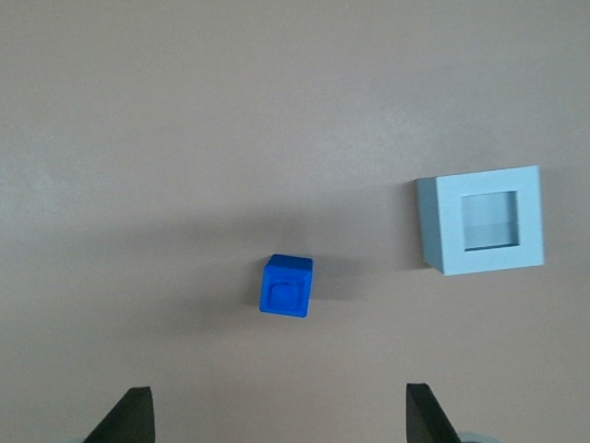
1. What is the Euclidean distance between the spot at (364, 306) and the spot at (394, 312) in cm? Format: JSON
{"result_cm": 3}
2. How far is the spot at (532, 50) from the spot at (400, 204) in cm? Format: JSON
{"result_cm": 21}
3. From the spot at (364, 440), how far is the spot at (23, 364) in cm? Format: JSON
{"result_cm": 41}
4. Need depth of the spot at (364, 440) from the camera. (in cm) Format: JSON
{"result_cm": 48}
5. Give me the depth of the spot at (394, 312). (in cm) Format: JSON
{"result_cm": 47}
